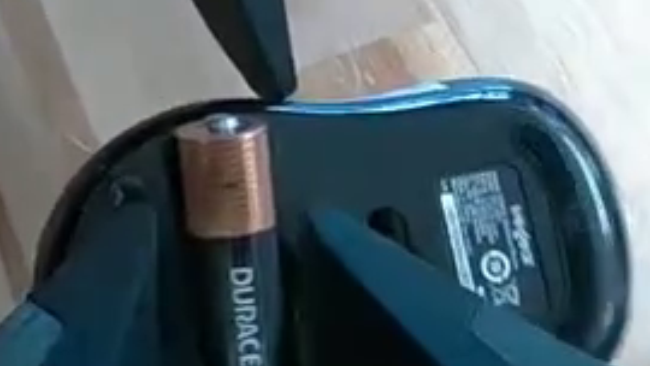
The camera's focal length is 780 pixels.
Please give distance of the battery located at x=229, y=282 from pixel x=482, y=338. The distance from the battery located at x=229, y=282 to pixel x=482, y=338 is 5.3 cm.
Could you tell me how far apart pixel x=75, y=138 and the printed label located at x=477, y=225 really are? Measured in 3D, the distance from pixel x=75, y=138 to the printed label located at x=477, y=225 is 8.4 cm.
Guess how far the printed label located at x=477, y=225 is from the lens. The camera depth at the printed label located at x=477, y=225 is 13.6 cm.
